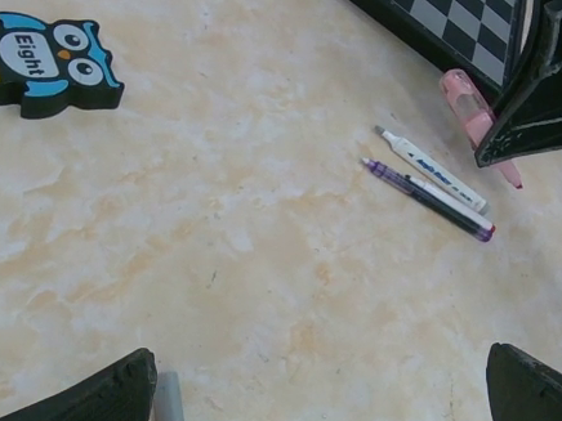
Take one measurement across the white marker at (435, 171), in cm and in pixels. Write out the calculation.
True size: about 10.8 cm
Edges: (376, 127), (485, 209)
Apparent size = sqrt((485 - 376)^2 + (209 - 127)^2) = 136 px
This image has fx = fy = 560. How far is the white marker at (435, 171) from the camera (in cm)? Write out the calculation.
Depth = focal length * true size / apparent size = 560 * 10.8 / 136 = 44.5 cm
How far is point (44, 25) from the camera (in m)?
0.296
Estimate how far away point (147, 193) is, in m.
0.309
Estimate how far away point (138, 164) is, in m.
0.312
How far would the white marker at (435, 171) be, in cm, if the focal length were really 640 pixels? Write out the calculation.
Depth = focal length * true size / apparent size = 640 * 10.8 / 136 = 50.8 cm
